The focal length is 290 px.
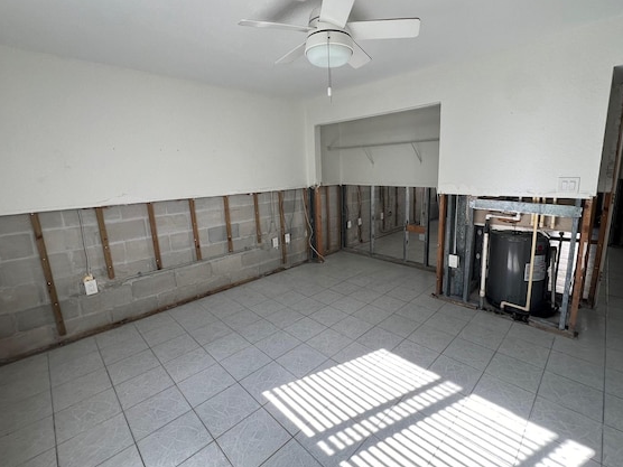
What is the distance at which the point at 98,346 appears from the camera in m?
3.01

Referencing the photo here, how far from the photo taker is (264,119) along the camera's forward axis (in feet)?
14.1

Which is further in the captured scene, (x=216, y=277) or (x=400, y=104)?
(x=216, y=277)

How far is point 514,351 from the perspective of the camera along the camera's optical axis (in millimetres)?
2500

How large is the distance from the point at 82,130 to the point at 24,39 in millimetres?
757

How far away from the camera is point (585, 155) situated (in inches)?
90.4

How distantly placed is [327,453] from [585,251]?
9.43 ft

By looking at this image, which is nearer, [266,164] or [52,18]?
[52,18]

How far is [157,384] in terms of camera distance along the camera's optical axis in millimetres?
2417

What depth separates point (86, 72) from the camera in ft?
9.40

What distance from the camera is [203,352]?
110 inches

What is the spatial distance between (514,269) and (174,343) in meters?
3.61

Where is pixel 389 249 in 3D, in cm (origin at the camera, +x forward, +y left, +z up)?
(573, -160, -31)

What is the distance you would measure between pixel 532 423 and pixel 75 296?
409cm

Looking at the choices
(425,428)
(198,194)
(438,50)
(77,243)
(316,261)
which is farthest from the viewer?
(316,261)

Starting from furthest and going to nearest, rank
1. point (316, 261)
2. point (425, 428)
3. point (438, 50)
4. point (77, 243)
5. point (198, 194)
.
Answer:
point (316, 261) > point (198, 194) > point (77, 243) > point (438, 50) > point (425, 428)

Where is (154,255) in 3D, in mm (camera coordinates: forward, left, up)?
(3592, 1872, -259)

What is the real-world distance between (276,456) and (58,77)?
11.8 feet

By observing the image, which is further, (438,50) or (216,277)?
(216,277)

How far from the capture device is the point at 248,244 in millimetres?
4446

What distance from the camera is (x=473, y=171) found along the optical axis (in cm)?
296

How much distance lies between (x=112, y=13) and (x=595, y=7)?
3.40 m

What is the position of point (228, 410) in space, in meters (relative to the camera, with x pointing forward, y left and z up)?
(2.12, 0.58, -1.24)
